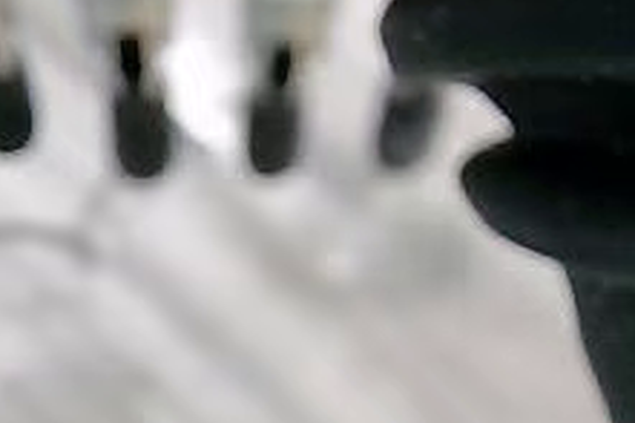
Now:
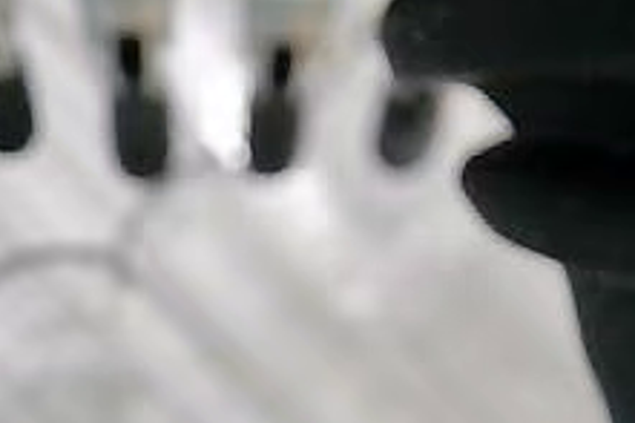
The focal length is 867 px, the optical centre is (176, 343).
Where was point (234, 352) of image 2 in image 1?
[215, 322]
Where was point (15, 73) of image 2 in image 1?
on the gripper
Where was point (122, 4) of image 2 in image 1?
on the gripper
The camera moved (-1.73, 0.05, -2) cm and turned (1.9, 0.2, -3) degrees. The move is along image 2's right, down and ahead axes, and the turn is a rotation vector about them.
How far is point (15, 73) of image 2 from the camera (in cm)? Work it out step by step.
Same point in image 1: it moves with the camera, so can't triangulate
Estimated depth ≈ 19.9 cm
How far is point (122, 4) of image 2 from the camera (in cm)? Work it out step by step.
Same point in image 1: it moves with the camera, so can't triangulate
Estimated depth ≈ 14.1 cm
